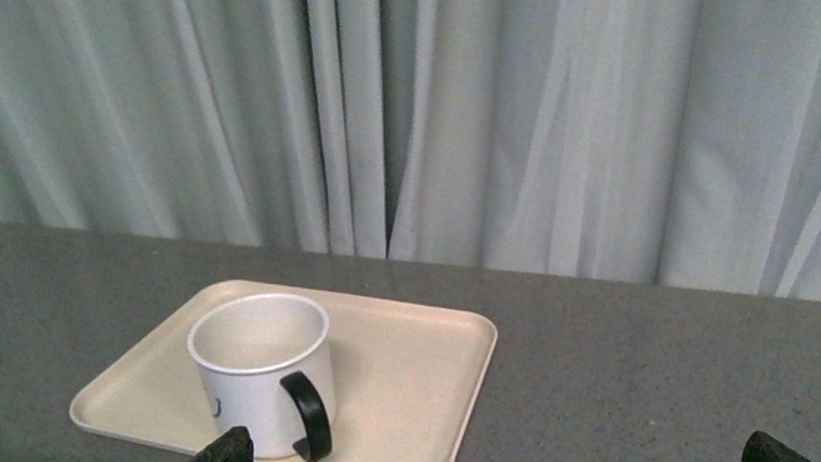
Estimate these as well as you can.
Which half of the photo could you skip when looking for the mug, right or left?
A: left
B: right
B
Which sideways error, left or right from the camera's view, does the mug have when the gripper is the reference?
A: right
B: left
B
